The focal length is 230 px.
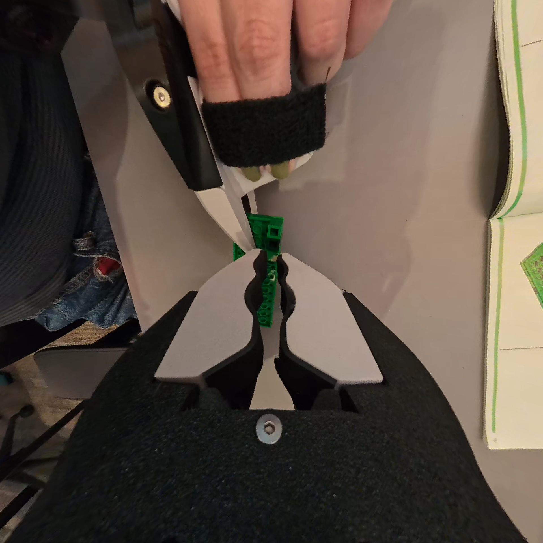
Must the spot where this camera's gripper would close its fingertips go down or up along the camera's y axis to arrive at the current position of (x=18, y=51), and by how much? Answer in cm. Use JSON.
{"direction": "up", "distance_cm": 9.8}

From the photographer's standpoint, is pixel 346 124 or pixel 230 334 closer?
pixel 230 334

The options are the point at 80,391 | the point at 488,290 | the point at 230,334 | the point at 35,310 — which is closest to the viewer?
the point at 230,334

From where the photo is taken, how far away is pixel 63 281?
0.259 m

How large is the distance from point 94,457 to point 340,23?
0.460ft

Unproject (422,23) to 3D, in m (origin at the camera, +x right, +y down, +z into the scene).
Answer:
(0.089, -0.146, 0.134)

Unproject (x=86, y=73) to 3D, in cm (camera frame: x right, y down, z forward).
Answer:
(-14.7, -15.7, 18.0)

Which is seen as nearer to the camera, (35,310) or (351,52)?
(351,52)

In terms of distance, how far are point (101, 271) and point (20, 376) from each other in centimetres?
194.6

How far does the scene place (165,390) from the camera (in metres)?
0.060

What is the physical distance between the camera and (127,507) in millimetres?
39

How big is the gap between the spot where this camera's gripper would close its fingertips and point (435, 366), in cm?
17.4

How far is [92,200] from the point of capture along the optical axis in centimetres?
24.1

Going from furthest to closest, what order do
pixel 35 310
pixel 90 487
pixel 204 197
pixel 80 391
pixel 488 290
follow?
pixel 80 391 → pixel 35 310 → pixel 488 290 → pixel 204 197 → pixel 90 487

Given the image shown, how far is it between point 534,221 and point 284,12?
193mm

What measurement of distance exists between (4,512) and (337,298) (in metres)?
2.508

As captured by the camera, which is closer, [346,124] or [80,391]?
[346,124]

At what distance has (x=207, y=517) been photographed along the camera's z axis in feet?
0.126

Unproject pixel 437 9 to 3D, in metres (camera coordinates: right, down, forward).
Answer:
(0.096, -0.151, 0.131)

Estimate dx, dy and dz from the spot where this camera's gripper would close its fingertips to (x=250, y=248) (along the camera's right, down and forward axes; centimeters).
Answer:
(-1.4, -0.5, 0.2)

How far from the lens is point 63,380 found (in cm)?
38.7

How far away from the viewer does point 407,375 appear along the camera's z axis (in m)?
0.064

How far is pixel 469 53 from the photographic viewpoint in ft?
0.440

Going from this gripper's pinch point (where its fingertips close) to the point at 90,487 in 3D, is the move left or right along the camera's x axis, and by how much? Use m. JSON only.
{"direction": "left", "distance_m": 0.033}

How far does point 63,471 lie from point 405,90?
0.736 feet

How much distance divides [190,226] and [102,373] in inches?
12.51

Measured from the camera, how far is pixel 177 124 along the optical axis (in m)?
0.086
